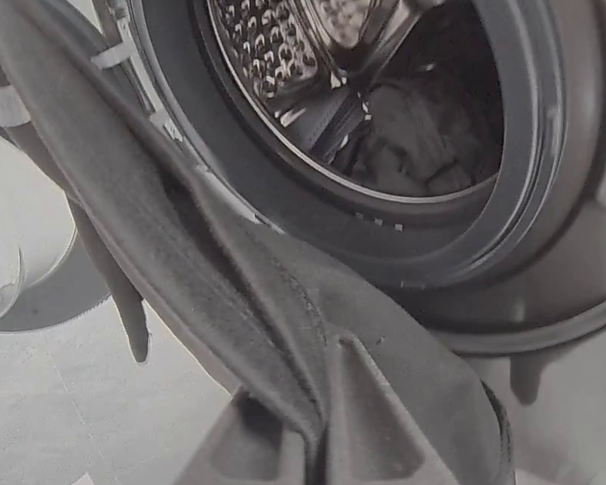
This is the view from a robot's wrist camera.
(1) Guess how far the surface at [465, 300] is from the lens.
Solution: 254 millimeters
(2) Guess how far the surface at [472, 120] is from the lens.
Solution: 324 millimeters
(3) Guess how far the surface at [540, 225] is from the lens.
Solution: 172 millimeters
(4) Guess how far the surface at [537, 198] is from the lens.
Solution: 161 millimeters
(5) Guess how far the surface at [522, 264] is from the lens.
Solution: 199 millimeters
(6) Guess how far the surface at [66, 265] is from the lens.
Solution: 418 millimeters
